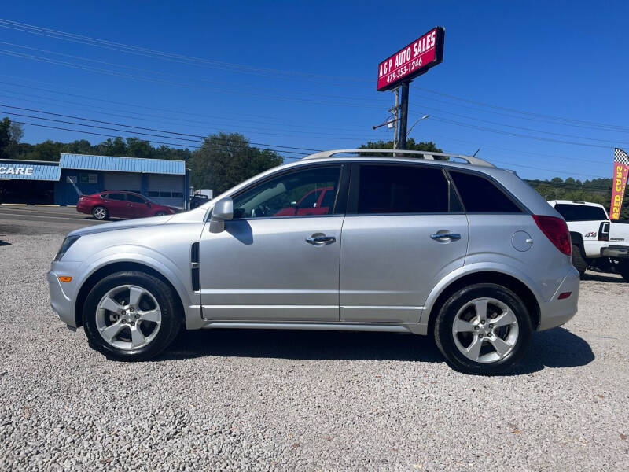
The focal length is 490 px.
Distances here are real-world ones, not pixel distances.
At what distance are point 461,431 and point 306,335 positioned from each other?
92.2 inches

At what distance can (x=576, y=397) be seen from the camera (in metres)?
3.85

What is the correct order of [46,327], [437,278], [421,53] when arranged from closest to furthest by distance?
[437,278], [46,327], [421,53]

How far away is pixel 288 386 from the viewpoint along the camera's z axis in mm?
3891

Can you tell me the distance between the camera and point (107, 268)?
430 centimetres

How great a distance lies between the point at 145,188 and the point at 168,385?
41972 mm

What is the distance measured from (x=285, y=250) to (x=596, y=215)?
10.0 meters

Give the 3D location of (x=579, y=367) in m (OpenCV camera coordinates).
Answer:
(2.45, 1.22, 4.54)

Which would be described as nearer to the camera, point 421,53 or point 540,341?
point 540,341

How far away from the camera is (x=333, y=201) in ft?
14.3

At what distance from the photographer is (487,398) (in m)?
3.78

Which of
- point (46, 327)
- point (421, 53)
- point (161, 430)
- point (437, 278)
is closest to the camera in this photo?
point (161, 430)

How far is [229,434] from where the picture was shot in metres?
3.12

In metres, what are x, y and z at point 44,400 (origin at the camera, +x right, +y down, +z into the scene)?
(-1.93, 1.17, 3.49)

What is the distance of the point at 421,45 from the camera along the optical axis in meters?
19.0

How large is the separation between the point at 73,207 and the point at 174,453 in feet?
139

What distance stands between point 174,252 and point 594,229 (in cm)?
934

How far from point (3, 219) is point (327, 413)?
21545 millimetres

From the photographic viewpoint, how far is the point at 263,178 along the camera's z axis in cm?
442

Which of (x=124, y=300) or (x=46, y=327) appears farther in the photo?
(x=46, y=327)

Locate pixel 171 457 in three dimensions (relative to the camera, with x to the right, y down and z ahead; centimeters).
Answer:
(-83, 128, 284)

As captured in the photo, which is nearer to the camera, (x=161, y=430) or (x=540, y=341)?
(x=161, y=430)

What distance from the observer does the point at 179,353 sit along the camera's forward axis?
4562 millimetres
